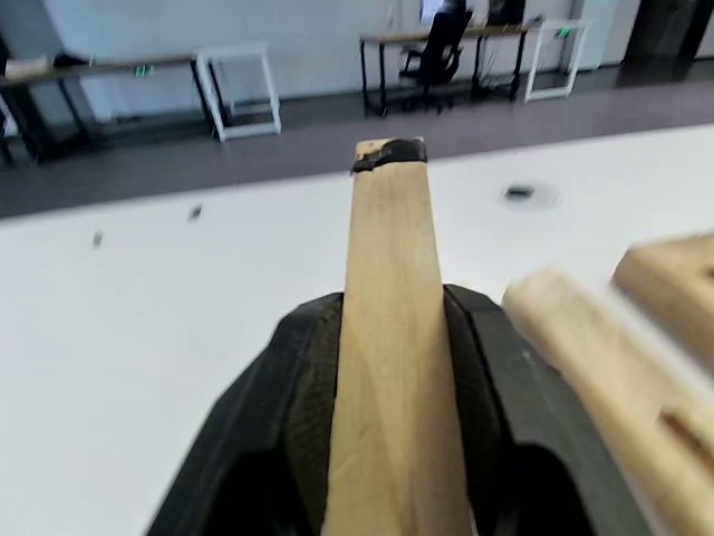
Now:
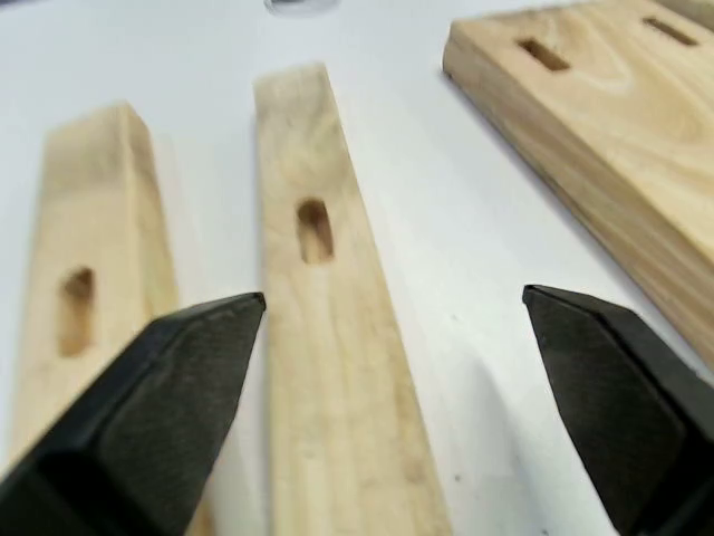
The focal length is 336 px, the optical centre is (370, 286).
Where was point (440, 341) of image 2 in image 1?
out of view
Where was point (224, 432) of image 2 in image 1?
on the gripper
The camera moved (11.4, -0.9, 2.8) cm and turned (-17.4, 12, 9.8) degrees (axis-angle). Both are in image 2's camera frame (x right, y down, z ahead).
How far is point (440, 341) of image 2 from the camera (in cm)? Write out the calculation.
Same point in image 1: out of view, so can't triangulate
Depth: about 12.5 cm
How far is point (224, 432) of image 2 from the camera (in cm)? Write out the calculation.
Same point in image 1: it moves with the camera, so can't triangulate
Depth: about 7.6 cm
